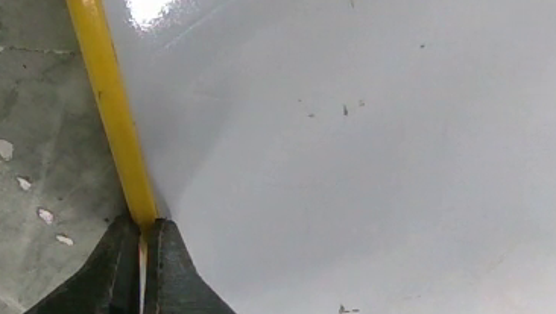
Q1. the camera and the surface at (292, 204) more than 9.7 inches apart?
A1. No

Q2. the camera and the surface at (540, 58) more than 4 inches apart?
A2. Yes

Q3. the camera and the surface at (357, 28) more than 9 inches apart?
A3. No

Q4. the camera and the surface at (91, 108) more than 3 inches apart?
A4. Yes

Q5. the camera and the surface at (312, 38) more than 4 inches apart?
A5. Yes

